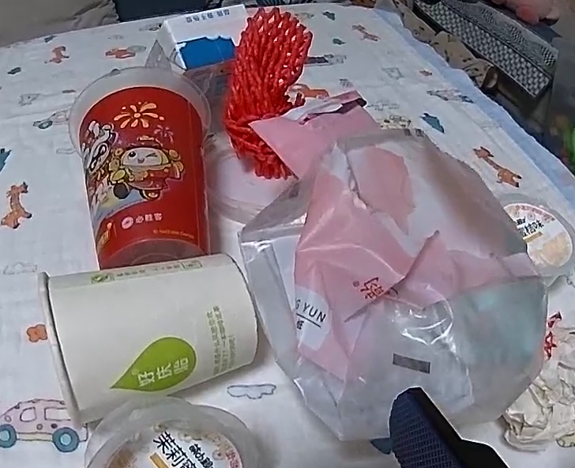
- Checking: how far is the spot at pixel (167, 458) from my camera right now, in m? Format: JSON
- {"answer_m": 0.157}
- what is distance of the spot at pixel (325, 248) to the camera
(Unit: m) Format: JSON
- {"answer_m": 0.184}
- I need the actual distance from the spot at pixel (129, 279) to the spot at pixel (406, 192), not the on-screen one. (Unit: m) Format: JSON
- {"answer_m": 0.114}
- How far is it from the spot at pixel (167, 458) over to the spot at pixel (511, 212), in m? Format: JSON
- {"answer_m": 0.246}
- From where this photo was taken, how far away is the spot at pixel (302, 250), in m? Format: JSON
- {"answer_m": 0.187}
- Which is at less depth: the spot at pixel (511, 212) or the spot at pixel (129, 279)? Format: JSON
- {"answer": "spot at pixel (129, 279)"}
